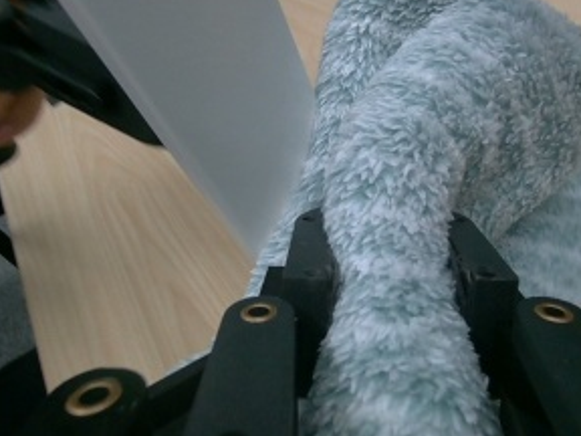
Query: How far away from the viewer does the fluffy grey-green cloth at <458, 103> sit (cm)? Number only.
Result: 9.2
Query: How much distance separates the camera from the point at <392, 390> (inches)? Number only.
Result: 2.4
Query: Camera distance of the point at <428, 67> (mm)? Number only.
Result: 94
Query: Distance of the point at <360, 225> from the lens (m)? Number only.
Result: 0.084
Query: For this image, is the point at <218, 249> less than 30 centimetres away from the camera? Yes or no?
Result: yes
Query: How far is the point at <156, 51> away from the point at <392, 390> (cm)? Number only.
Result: 8.4
